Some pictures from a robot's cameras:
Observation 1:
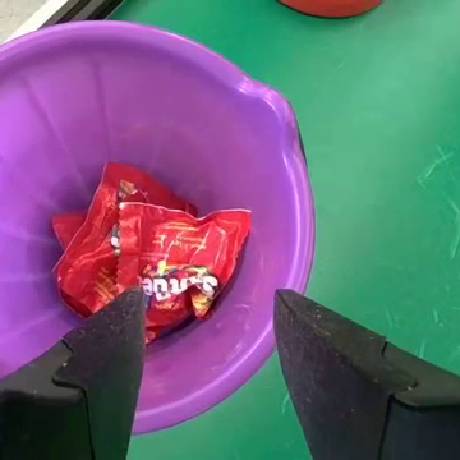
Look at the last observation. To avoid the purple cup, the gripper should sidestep right.
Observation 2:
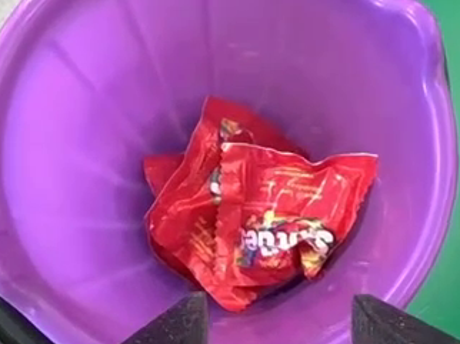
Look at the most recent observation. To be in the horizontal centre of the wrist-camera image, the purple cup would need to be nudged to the left.
